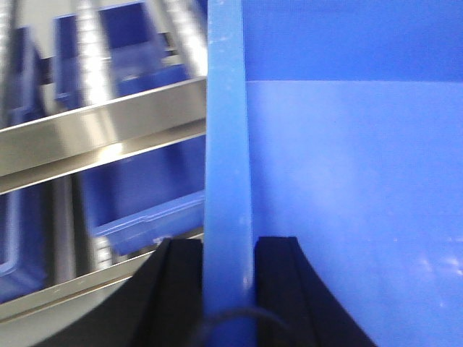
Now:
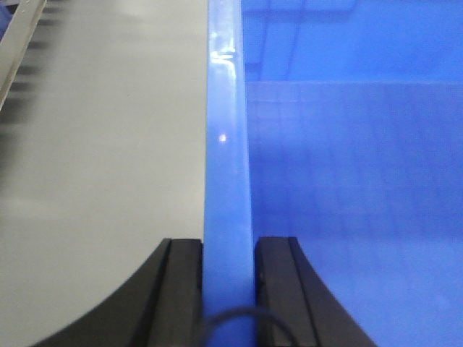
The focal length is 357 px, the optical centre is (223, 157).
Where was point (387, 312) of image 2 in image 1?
[386, 314]
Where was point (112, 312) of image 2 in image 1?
on the gripper
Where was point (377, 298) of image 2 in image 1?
[377, 300]
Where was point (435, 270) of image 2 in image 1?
[434, 271]
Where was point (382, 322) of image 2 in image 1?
[381, 324]
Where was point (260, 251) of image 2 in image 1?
on the gripper
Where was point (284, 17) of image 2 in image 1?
[284, 20]
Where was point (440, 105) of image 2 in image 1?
[439, 107]
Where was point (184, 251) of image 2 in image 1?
on the gripper
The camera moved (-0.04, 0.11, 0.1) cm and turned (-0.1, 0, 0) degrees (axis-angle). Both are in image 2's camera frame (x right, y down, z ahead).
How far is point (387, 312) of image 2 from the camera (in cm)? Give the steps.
In image 1: (386, 314)
Lens distortion: small
Corrected for the turn = (386, 314) rotated by (0.1, 0, 0) degrees = (386, 313)
Shift in x = 386 − 387 = -1 px, too small to triangulate
Depth ≈ 24.8 cm
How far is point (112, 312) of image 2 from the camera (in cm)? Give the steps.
In image 1: it moves with the camera, so can't triangulate
Depth ≈ 7.4 cm
